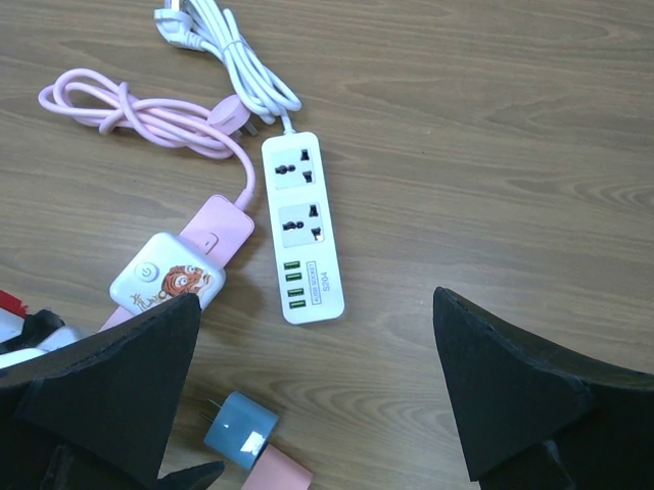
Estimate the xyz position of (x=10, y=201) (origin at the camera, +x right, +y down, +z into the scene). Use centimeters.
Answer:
(-29.8, -4.4, 37.4)

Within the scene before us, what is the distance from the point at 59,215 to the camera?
36.9 centimetres

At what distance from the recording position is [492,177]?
0.358 meters

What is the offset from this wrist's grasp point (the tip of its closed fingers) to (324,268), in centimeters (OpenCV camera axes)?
(0.2, -0.3, 16.8)

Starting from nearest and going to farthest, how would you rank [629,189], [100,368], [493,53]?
1. [100,368]
2. [629,189]
3. [493,53]

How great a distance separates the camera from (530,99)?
371 mm

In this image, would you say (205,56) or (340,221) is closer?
(340,221)

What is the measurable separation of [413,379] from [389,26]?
331 millimetres

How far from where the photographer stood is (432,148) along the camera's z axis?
1.200 ft

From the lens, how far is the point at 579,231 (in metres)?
0.345

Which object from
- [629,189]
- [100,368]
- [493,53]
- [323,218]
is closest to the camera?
[100,368]

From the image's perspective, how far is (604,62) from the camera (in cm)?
37.6

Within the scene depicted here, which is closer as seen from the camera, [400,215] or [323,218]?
[323,218]

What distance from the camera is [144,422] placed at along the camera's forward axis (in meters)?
0.105

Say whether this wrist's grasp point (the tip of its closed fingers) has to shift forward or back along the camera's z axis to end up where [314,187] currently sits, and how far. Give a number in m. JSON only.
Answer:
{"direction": "forward", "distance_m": 0.182}

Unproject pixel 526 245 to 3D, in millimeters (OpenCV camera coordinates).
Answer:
(169, -2, 344)

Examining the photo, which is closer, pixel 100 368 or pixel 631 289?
pixel 100 368

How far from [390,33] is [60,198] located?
0.351 metres

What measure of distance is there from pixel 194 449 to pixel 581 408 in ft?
1.087

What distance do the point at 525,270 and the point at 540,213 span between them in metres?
0.052

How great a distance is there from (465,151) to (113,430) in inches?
13.68

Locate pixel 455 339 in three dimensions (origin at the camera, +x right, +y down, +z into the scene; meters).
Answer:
(0.038, 0.028, 0.123)

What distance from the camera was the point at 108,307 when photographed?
0.350m

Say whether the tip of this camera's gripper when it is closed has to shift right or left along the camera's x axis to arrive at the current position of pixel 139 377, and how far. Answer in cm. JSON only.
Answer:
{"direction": "left", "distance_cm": 4.3}

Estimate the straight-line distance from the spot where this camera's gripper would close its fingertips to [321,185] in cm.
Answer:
19.5

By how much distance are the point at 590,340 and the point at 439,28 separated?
0.315 metres

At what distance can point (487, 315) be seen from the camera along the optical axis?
4.45 inches
